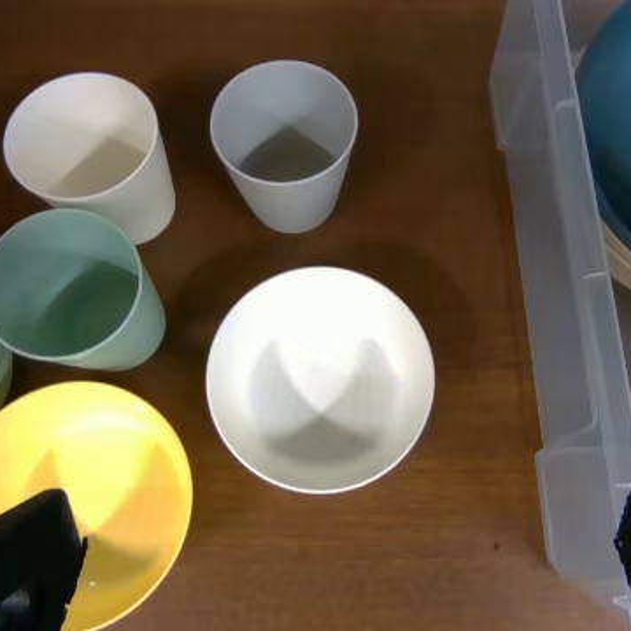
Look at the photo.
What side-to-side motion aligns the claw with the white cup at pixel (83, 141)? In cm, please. From here, 16.1 cm to the left.
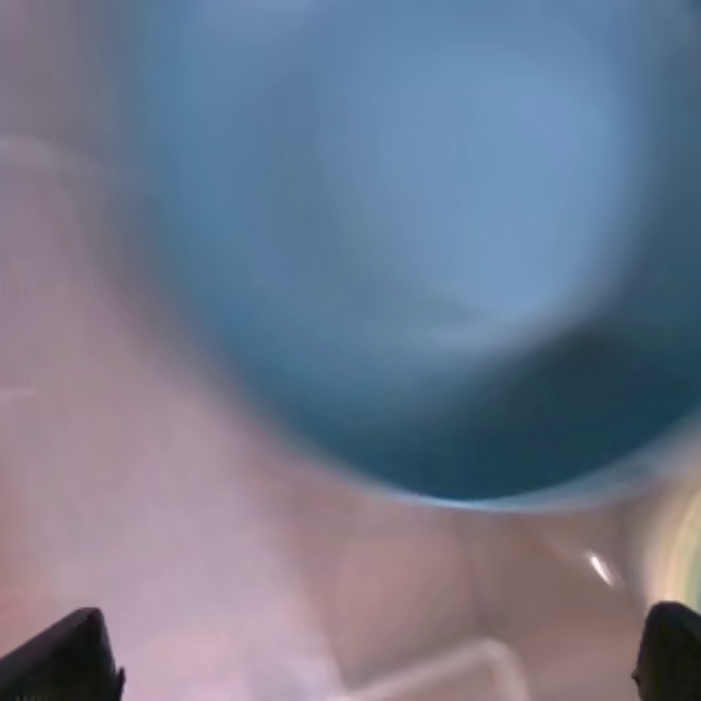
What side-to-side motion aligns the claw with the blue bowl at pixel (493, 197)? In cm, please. From here, 3.8 cm to the right.
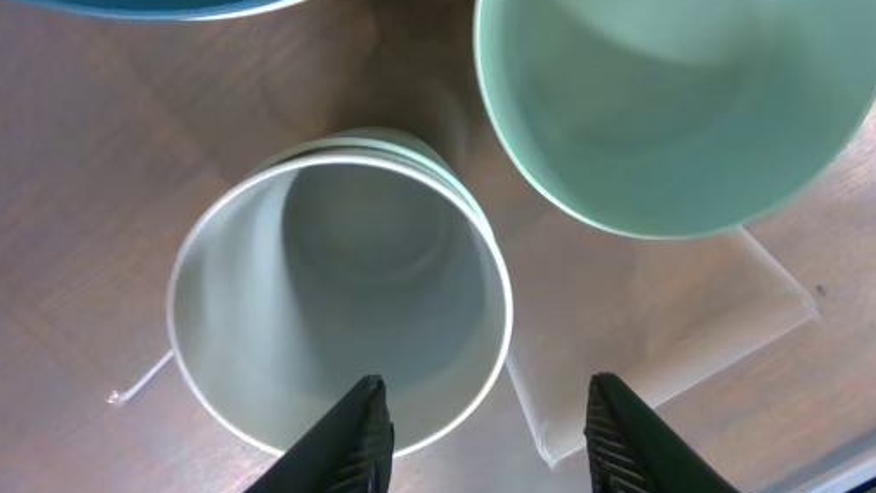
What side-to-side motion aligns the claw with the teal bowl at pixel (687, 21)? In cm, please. From here, 7.7 cm to the right.
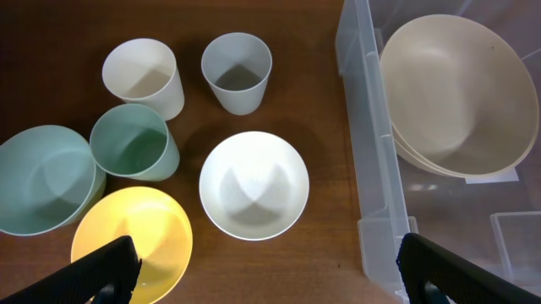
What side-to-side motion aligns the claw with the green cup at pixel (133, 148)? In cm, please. From here, 17.0 cm to the left.
